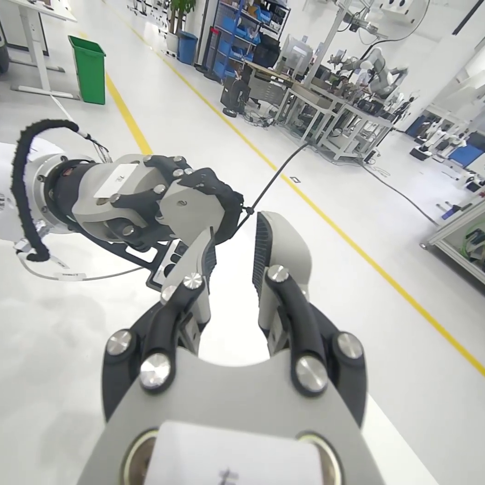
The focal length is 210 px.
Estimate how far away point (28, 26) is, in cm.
180.8
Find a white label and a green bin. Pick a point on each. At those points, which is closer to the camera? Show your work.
White label: at (189, 453), depth ≈ 4.4 cm
Green bin: at (89, 56), depth ≈ 188.3 cm
Compare the depths: 4.4 < 188.3
Answer: white label
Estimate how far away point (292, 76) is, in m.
3.692
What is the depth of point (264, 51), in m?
4.062
